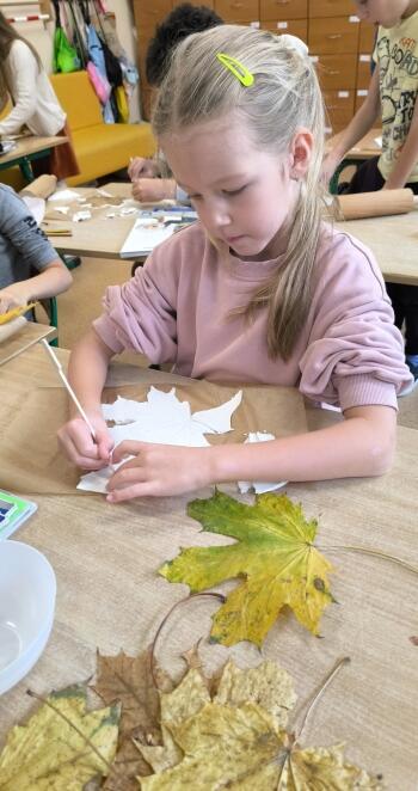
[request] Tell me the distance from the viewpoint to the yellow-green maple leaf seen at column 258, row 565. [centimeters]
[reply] 68.0 centimeters
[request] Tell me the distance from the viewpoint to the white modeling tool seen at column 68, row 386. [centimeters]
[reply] 79.3 centimeters
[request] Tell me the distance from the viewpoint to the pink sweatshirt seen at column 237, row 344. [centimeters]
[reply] 97.7 centimeters
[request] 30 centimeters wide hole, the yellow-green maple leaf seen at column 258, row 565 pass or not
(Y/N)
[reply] Y
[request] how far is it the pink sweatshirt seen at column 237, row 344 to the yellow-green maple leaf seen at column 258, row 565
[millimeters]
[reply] 369 millimeters
